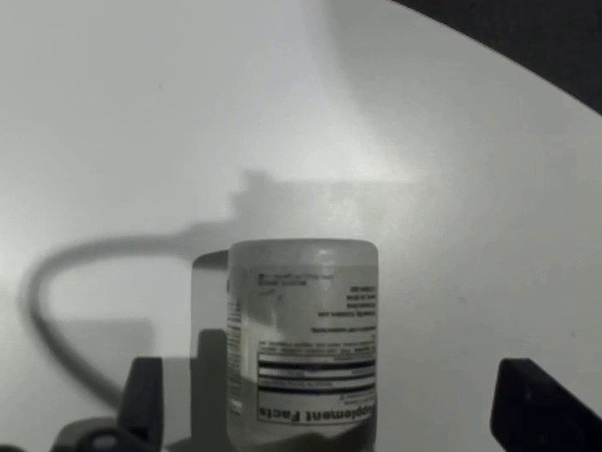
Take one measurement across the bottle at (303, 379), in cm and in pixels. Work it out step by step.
True size ≈ 4.5 cm
Opposite edges: (227, 379), (376, 379)
Size in the image = 376 - 227 = 149 px
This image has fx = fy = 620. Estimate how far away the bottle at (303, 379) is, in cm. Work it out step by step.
Distance = focal length · true size / size in the image = 620 · 4.5 / 149 = 18.7 cm
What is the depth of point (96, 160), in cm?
21.3
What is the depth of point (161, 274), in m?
0.217
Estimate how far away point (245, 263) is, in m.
0.184
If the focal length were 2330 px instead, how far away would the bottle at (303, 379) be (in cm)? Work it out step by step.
Distance = focal length · true size / size in the image = 2330 · 4.5 / 149 = 70.4 cm
